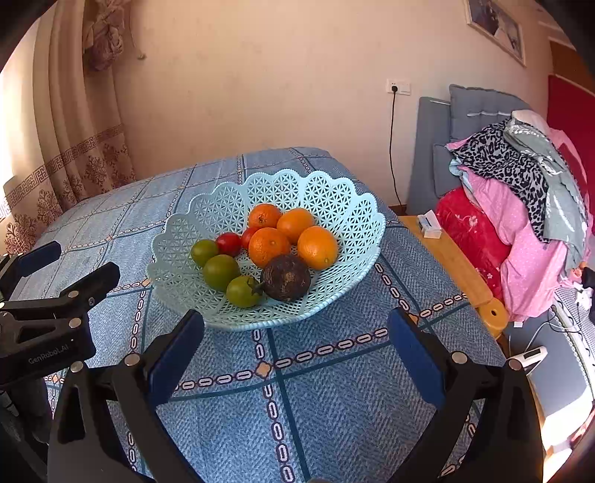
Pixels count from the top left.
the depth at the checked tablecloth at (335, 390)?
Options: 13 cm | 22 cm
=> 13 cm
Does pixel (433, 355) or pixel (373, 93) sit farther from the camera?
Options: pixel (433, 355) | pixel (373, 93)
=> pixel (373, 93)
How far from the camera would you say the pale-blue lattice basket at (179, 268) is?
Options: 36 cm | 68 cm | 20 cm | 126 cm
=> 20 cm
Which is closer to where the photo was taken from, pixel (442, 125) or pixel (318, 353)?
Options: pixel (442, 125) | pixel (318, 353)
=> pixel (318, 353)
